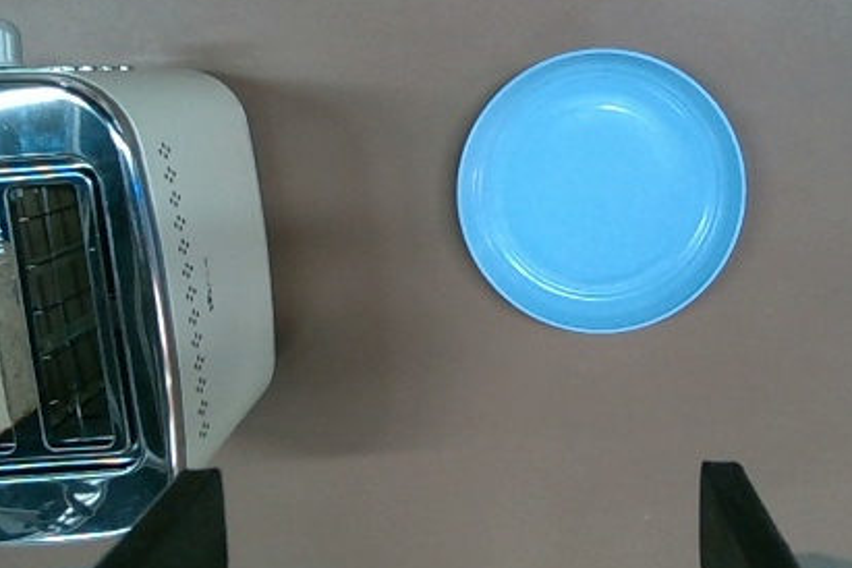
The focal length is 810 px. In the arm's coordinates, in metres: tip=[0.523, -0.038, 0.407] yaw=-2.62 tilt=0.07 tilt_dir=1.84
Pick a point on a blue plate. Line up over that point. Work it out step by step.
Blue plate: at (602, 177)
Spot straight below the gripper: (515, 173)
Error right in the image ≈ 0.061 m
Error up in the image ≈ -0.004 m
Image right, in the arm's axes = (cos(yaw), sin(yaw)) = (cos(-2.62), sin(-2.62)) = (-0.867, -0.498)
Image up, in the arm's axes = (-sin(yaw), cos(yaw)) = (0.498, -0.867)
Move = error right × image right + error up × image up = 0.061 × (-0.867, -0.498) + (-0.004) × (0.498, -0.867) = (-0.055, -0.027) m
Target = tip + move = (0.523, -0.038) + (-0.055, -0.027) = (0.468, -0.065) m
Length of the move = √((-0.055)² + (-0.027)²) = 0.061 m
Lined up to begin with (within 0.02 m)? 0.061 ≥ 0.02, so no
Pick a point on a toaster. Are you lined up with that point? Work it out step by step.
Toaster: at (104, 179)
Spot straight below the gripper: (515, 173)
Error right in the image ≈ -0.199 m
Error up in the image ≈ 0.027 m
Image right, in the arm's axes = (cos(yaw), sin(yaw)) = (cos(-2.62), sin(-2.62)) = (-0.867, -0.498)
Image up, in the arm's axes = (-sin(yaw), cos(yaw)) = (0.498, -0.867)
Move = error right × image right + error up × image up = -0.199 × (-0.867, -0.498) + 0.027 × (0.498, -0.867) = (0.186, 0.076) m
Target = tip + move = (0.523, -0.038) + (0.186, 0.076) = (0.709, 0.038) m
Length of the move = √(0.186² + 0.076²) = 0.201 m
Lined up (within 0.02 m)? 0.201 ≥ 0.02, so no
